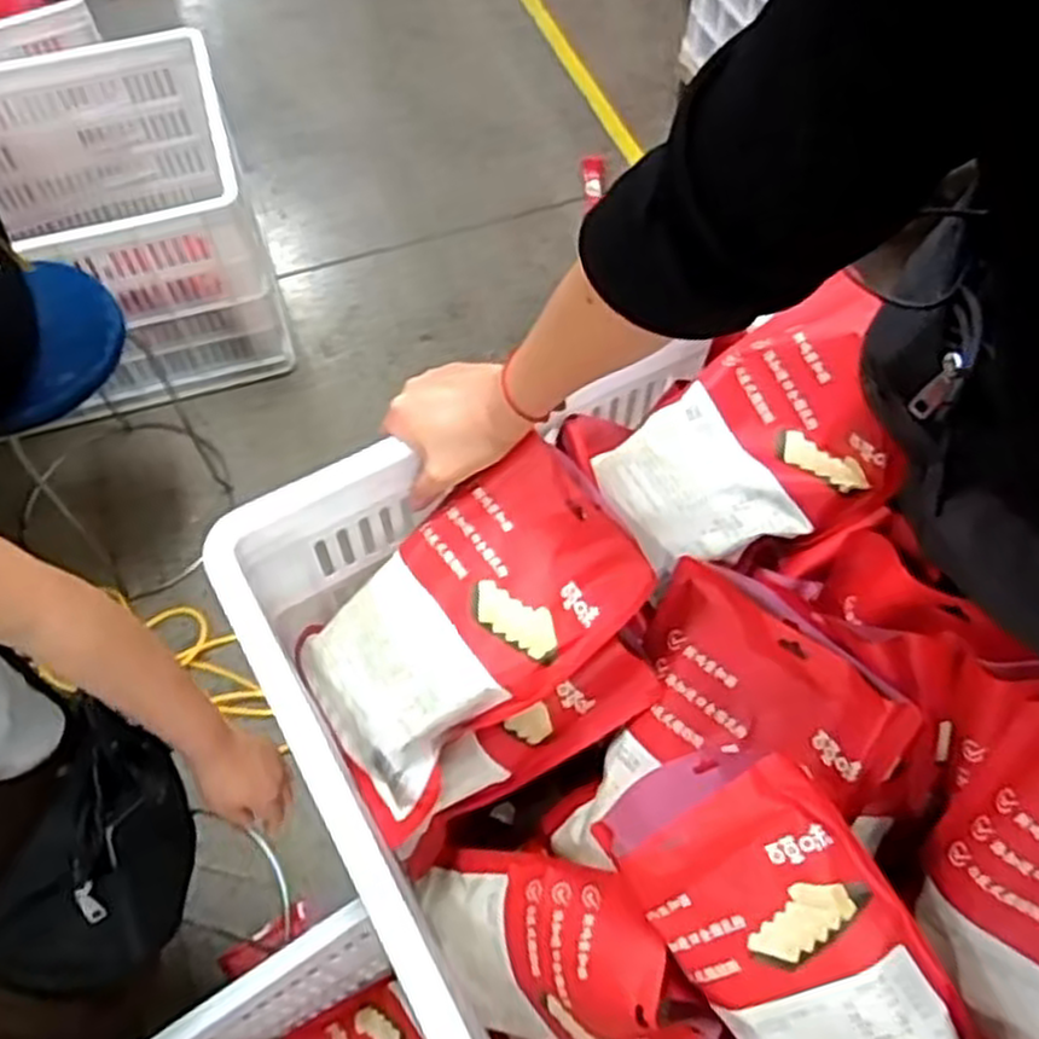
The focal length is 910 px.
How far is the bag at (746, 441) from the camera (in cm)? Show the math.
Endpoints: (595, 478), (879, 306)
Actual size: about 23.8 cm
Size in pixels = sqrt((879 - 595)^2 + (478 - 306)^2) = 332 px
Distance = focal length * actual size / size in pixels = 910 * 23.8 / 332 = 65.2 cm
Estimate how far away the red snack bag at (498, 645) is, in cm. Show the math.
Endpoints: (337, 743), (636, 542)
Actual size: about 26.1 cm
Size in pixels = sqrt((636 - 337)^2 + (743 - 542)^2) = 360 px
Distance = focal length * actual size / size in pixels = 910 * 26.1 / 360 = 66.0 cm
